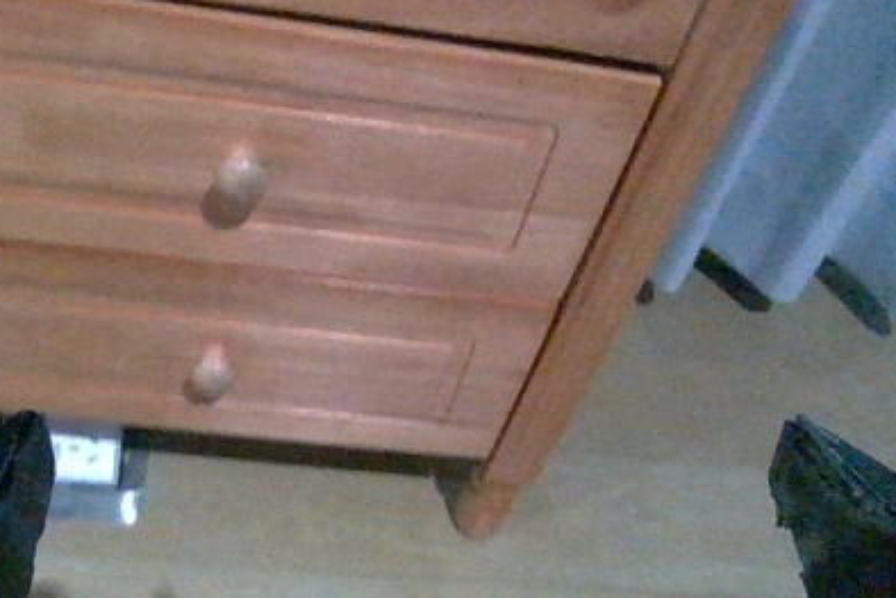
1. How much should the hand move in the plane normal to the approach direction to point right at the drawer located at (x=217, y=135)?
5.9 cm to the left, 8.8 cm down.
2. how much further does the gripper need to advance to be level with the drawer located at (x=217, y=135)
31.1 cm.
